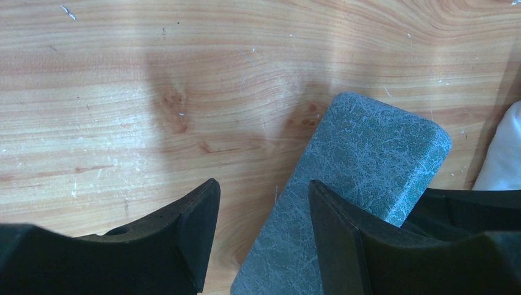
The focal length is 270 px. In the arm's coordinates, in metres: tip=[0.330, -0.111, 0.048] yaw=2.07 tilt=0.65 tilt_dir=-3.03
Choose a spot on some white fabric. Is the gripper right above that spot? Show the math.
White fabric: at (500, 173)
Where the gripper would land: (249, 161)
Error right in the picture ≈ 0.216 m
Error up in the picture ≈ -0.020 m
Picture right, in the arm's axes = (cos(yaw), sin(yaw)) = (cos(2.07), sin(2.07)) = (-0.479, 0.878)
Picture up, in the arm's axes = (-sin(yaw), cos(yaw)) = (-0.878, -0.479)
Move = error right × picture right + error up × picture up = 0.216 × (-0.479, 0.878) + (-0.020) × (-0.878, -0.479) = (-0.086, 0.199) m
New position = tip + move = (0.330, -0.111) + (-0.086, 0.199) = (0.244, 0.088) m
Distance to move = √((-0.086)² + 0.199²) = 0.217 m
Lined up (within 0.02 m)? 0.217 ≥ 0.02, so no
